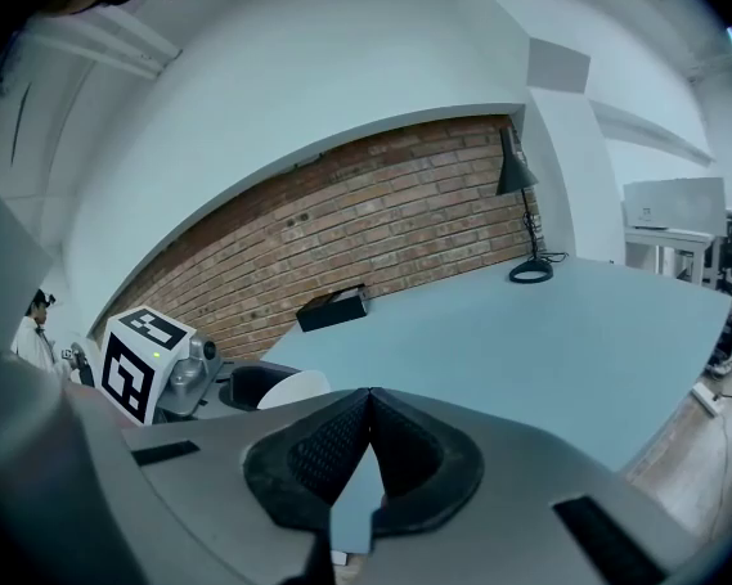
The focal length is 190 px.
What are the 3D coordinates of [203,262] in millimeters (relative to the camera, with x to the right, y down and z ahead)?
(-933, -171, 926)

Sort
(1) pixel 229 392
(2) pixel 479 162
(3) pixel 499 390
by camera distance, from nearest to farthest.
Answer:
1. (1) pixel 229 392
2. (3) pixel 499 390
3. (2) pixel 479 162

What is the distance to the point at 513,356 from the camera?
267 mm

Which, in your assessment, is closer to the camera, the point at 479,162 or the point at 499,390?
the point at 499,390

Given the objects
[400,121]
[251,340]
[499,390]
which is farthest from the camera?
[251,340]

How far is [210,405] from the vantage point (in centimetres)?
12.6

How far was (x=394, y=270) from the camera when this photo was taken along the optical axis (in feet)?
2.769

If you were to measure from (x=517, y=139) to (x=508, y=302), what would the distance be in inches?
33.65

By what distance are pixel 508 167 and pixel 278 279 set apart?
1.033 meters

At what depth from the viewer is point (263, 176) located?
721mm

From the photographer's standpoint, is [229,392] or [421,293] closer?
[229,392]

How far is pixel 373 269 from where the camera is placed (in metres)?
0.851

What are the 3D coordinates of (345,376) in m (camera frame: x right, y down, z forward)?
(-0.044, 0.177, 0.388)

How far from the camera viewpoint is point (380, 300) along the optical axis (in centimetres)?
81.5

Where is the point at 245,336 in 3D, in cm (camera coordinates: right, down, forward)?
(-70.3, 25.3, 101.0)

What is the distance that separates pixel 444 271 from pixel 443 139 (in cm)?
59.5

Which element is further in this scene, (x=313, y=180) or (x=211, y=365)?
(x=313, y=180)

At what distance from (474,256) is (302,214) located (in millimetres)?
794

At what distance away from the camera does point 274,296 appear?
0.930 meters

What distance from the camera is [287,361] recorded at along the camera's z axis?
530mm

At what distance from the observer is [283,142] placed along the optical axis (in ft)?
2.031

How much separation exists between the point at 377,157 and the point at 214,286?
108.9 cm

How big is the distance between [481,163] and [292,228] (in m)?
0.906
